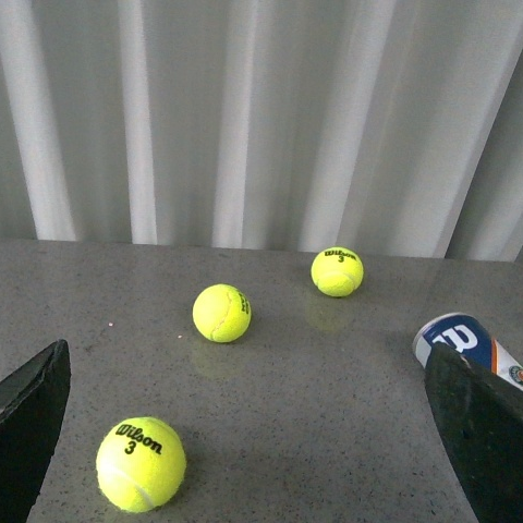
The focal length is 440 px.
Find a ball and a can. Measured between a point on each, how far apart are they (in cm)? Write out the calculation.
Ball: at (141, 460), depth ≈ 31.3 cm
Can: at (458, 329), depth ≈ 41.7 cm
Offset across the image ≈ 30.1 cm
Depth offset = 41.7 - 31.3 = 10.4 cm
Total distance = √(offset across the image² + depth offset²) = √(30.1² + 10.4²) = 31.8 cm
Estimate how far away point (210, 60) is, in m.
0.577
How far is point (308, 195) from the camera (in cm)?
67.6
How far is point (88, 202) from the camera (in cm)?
70.4
